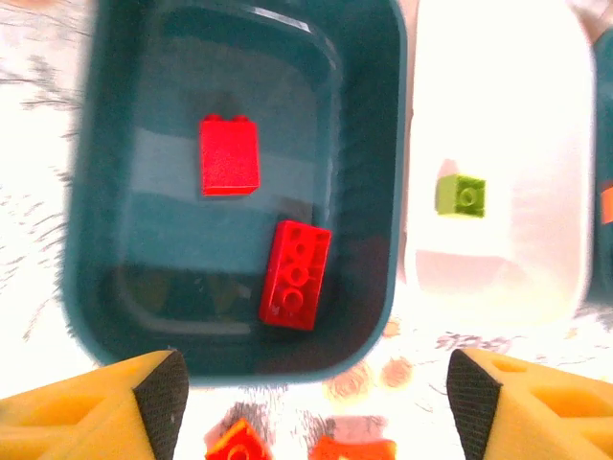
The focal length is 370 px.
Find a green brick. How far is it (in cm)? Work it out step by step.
Position in the image: (461, 194)
Edge pixels: (436, 194), (484, 197)
Span in the image = sqrt((484 - 436)^2 + (197 - 194)^2) = 48 px
Actual span ≈ 3.7 cm
Distance = focal length * actual span / span in the image = 370 * 3.7 / 48 = 28.5 cm
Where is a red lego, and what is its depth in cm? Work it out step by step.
Position in the image: (297, 264)
Edge pixels: (285, 325), (305, 224)
Span in the image = sqrt((305 - 285)^2 + (325 - 224)^2) = 103 px
Actual span ≈ 6.4 cm
Distance = focal length * actual span / span in the image = 370 * 6.4 / 103 = 23.0 cm
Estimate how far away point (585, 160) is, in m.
0.281
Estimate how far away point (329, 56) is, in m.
0.268
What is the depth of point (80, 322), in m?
0.157
